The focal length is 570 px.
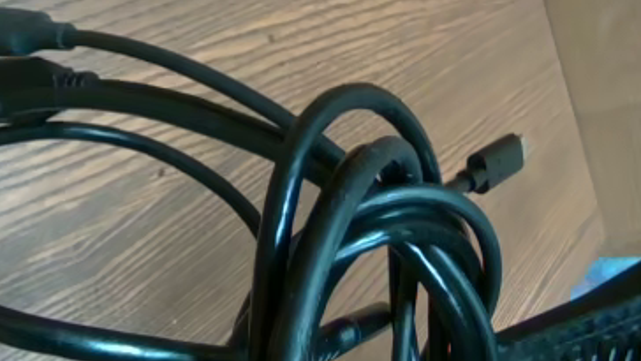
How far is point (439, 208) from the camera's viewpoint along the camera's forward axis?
0.12 metres

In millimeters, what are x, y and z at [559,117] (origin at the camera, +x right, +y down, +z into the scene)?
(297, -78, 734)

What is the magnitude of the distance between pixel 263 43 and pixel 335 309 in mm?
199

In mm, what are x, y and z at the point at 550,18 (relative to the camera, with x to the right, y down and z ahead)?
(287, -202, 742)

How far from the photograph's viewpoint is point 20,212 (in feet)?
0.91

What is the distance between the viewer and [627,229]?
78.2 cm

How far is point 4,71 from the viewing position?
0.13 meters

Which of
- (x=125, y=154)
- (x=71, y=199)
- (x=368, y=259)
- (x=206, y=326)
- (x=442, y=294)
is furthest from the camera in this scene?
(x=368, y=259)

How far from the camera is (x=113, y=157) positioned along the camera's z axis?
31.5 centimetres

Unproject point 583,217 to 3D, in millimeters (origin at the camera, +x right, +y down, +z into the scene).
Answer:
(341, 49, 758)

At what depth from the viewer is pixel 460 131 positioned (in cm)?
57.0

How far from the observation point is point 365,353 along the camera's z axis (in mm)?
443

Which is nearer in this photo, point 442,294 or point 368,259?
point 442,294

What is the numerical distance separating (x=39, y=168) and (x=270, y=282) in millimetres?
235

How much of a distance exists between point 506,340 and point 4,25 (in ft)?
0.48

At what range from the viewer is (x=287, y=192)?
96mm

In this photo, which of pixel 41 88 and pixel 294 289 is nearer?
pixel 294 289

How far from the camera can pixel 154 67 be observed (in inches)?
13.37

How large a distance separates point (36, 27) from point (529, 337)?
0.14 meters

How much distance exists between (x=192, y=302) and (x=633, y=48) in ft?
2.01

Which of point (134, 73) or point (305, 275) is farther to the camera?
point (134, 73)

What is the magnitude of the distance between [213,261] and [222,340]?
5.0cm

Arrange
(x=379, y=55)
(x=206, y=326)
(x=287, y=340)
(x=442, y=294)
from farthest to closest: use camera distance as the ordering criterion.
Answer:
1. (x=379, y=55)
2. (x=206, y=326)
3. (x=442, y=294)
4. (x=287, y=340)
